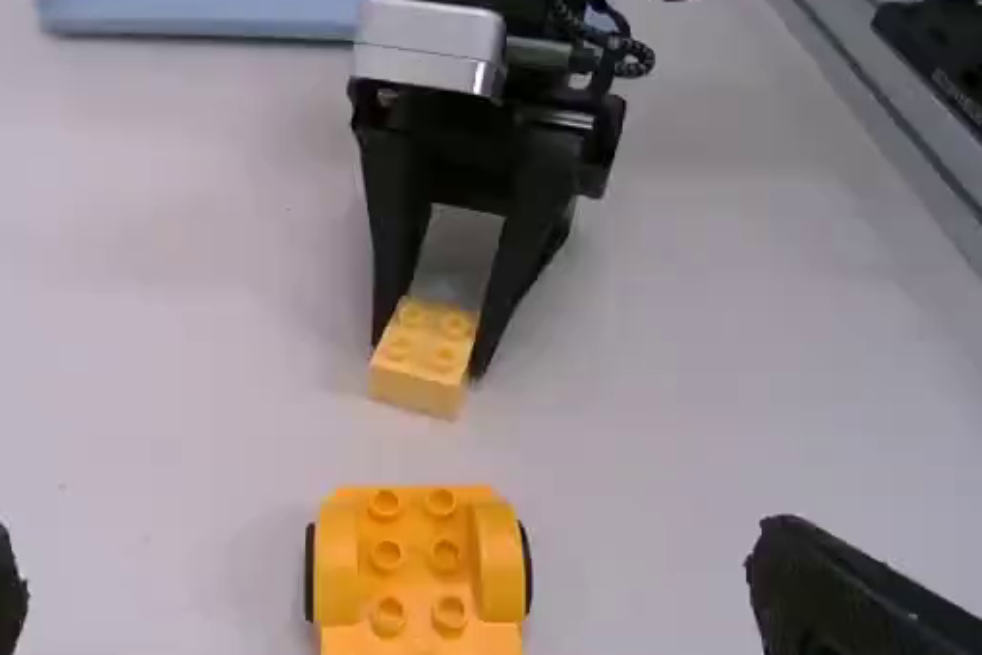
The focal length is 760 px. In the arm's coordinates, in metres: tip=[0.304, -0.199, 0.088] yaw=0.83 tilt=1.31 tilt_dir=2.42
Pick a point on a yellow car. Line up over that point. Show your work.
Yellow car: at (416, 594)
Going straight down, the gripper lands: below the image
Error right in the image ~ 0.003 m
Error up in the image ~ 0.049 m
Image right, in the arm's axes = (cos(yaw), sin(yaw)) = (cos(0.83), sin(0.83)) = (0.675, 0.738)
Image up, in the arm's axes = (-sin(yaw), cos(yaw)) = (-0.738, 0.675)
Move = error right * image right + error up * image up = 0.003 * (0.675, 0.738) + 0.049 * (-0.738, 0.675) = (-0.034, 0.035) m
New position = tip + move = (0.304, -0.199) + (-0.034, 0.035) = (0.270, -0.164) m
Distance to move = sqrt((-0.034)**2 + 0.035**2) = 0.049 m
Lined up to begin with (within 0.02 m)? 0.049 >= 0.02, so no
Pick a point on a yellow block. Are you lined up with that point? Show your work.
Yellow block: at (420, 358)
Going straight down, the gripper lands: below the image
Error right in the image ~ 0.007 m
Error up in the image ~ 0.136 m
Image right, in the arm's axes = (cos(yaw), sin(yaw)) = (cos(0.83), sin(0.83)) = (0.675, 0.738)
Image up, in the arm's axes = (-sin(yaw), cos(yaw)) = (-0.738, 0.675)
Move = error right * image right + error up * image up = 0.007 * (0.675, 0.738) + 0.136 * (-0.738, 0.675) = (-0.096, 0.097) m
New position = tip + move = (0.304, -0.199) + (-0.096, 0.097) = (0.208, -0.102) m
Distance to move = sqrt((-0.096)**2 + 0.097**2) = 0.136 m
Lined up (within 0.02 m)? 0.136 >= 0.02, so no
